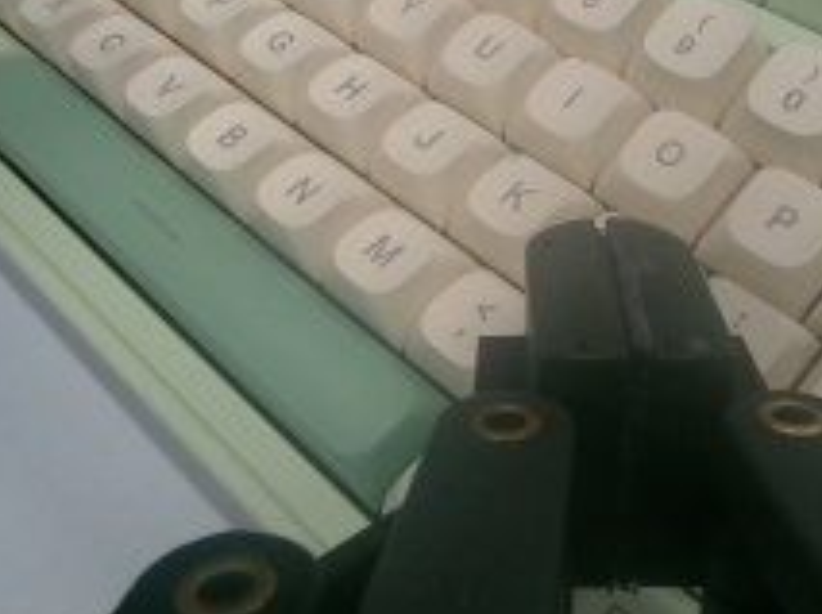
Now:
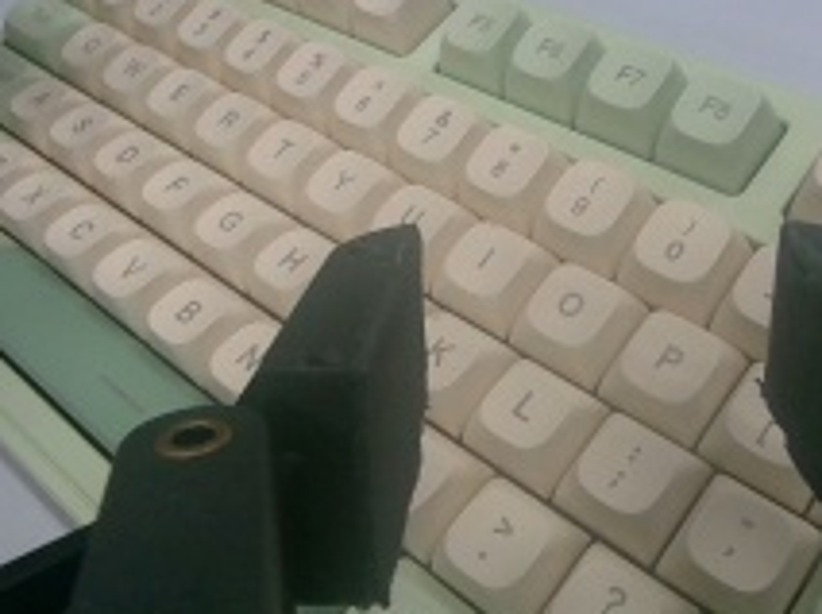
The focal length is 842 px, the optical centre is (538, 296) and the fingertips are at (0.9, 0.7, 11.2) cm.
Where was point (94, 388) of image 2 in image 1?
[126, 213]
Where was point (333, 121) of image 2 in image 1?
out of view
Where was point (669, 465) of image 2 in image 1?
[777, 336]
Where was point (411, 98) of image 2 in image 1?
out of view
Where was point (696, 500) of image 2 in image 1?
[804, 376]
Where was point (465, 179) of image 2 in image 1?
[551, 9]
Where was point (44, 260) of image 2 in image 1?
[65, 74]
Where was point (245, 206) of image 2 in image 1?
[296, 27]
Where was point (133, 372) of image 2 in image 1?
[168, 199]
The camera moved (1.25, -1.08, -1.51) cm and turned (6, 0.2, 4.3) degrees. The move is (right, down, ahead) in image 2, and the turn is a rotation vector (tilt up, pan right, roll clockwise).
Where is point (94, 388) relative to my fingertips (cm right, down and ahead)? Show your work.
In image 1: (126, 213)
Lens distortion: small
Corrected for the turn = (126, 213) rotated by (-6, -0.2, -4.3) degrees = (122, 332)
Disparity in y = 332 - 388 = -56 px
Pixels from centre = 332 - 296 = 36 px
Depth = (focal length * move down - pixels from centre * move ahead) / disparity = (842 * (-1.08) - 36 * (-1.51)) / (-56) = (-909.36 - (-54.36)) / (-56) = -855 / (-56) = 15.3 cm
Right of the camera = (x - centre x) * depth / focal length = (94 - 538) * 15.3 / 842 = -8.1 cm
Down from the camera = (y - centre y) * depth / focal length = (388 - 296) * 15.3 / 842 = 1.7 cm
Offset = (right, down, depth) - fingertips = (-8.1, 1.7, 15.3) - (0.9, 0.7, 11.2) = (-9.0, 1.0, 4.1) cm
Between the fingers? no
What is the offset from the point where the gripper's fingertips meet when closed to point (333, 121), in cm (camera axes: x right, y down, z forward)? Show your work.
In image 1: out of view, so can't triangulate
Depth: about 17.7 cm
Right of the camera = (x - centre x) * depth / focal length = (333 - 538) * 17.7 / 842 = -4.3 cm
Down from the camera = (y - centre y) * depth / focal length = (121 - 296) * 17.7 / 842 = -3.7 cm
Offset = (right, down, depth) - fingertips = (-4.3, -3.7, 17.7) - (0.9, 0.7, 11.2) = (-5.2, -4.4, 6.5) cm
Between the fingers? no
